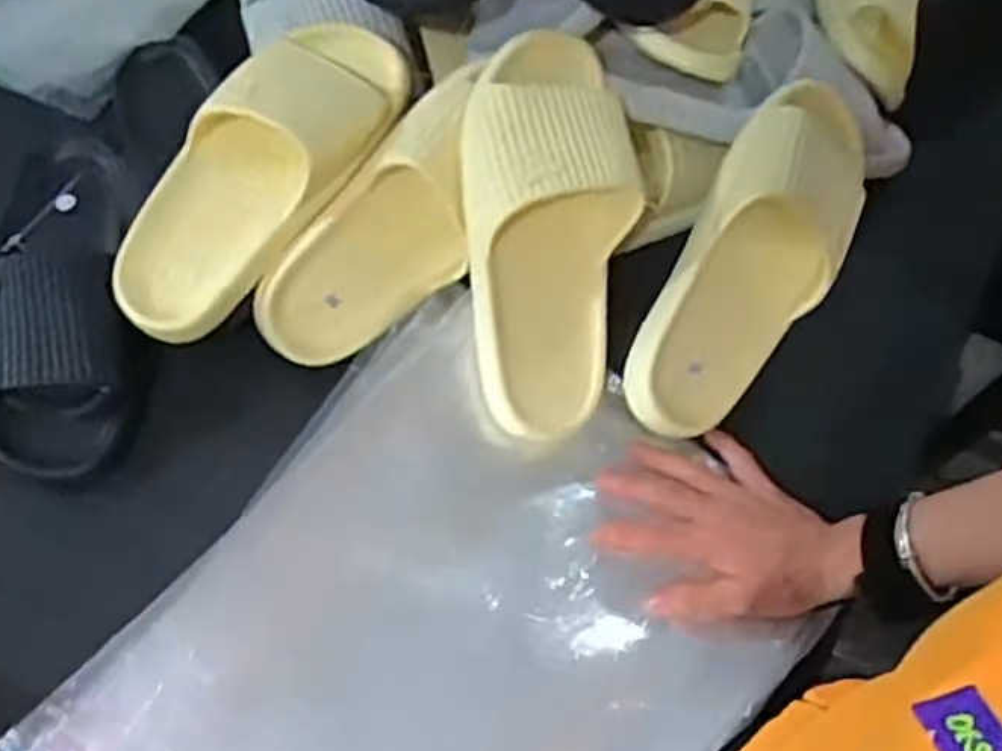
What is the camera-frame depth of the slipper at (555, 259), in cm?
58.1
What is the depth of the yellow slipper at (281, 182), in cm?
59.0
